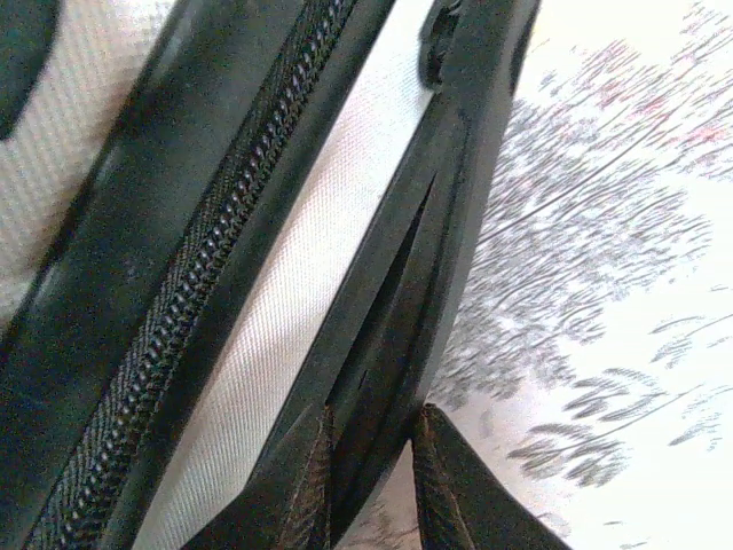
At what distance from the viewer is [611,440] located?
0.12 meters

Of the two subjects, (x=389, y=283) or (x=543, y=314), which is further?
(x=543, y=314)

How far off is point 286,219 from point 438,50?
0.05 meters

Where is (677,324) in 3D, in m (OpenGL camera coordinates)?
(0.085, -0.014, -0.121)

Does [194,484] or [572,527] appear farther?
[572,527]

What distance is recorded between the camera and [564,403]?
0.13 meters

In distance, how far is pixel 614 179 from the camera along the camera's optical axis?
0.14 metres

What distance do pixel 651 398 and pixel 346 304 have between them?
89 mm

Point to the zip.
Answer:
(195, 287)

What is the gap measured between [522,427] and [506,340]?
27 mm

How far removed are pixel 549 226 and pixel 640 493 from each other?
0.260 ft

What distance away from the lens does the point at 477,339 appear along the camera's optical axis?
147 millimetres

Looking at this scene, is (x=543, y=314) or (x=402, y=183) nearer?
(x=402, y=183)

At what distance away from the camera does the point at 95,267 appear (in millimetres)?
88

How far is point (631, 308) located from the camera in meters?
0.13

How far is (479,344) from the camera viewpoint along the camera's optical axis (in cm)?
14.6

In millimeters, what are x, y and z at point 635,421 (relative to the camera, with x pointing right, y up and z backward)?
(74, -40, -121)

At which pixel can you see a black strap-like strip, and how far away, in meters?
(395, 298), 0.091 meters

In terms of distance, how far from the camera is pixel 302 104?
9.0cm
